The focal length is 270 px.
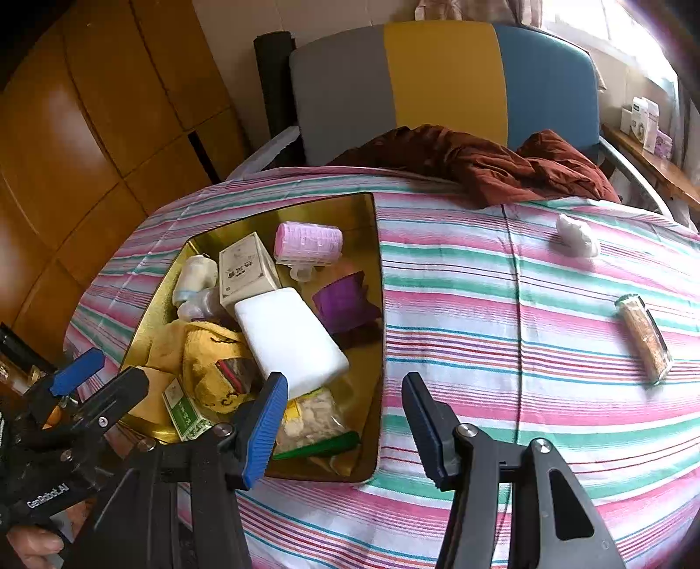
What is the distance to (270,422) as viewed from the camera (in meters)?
0.091

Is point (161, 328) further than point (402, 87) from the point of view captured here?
No

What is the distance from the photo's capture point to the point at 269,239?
338 mm

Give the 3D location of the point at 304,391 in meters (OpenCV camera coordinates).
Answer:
(-0.027, 0.058, 0.174)

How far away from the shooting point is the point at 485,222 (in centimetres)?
28.8

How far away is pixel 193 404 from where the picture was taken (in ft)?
0.608

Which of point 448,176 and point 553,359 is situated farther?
point 448,176

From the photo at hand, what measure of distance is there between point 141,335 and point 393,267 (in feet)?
0.981

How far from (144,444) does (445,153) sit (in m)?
0.419

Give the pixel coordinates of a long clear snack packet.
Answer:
[645, 339]

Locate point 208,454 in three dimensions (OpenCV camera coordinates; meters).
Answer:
(-0.039, 0.043, 0.062)

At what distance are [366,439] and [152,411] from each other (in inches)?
7.81

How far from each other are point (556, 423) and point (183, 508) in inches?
12.80

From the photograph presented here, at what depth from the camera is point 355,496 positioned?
0.153 m

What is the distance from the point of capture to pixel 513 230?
271 millimetres

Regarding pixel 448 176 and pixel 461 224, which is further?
pixel 448 176

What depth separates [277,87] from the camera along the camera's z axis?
31.54 inches

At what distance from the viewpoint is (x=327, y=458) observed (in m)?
0.172
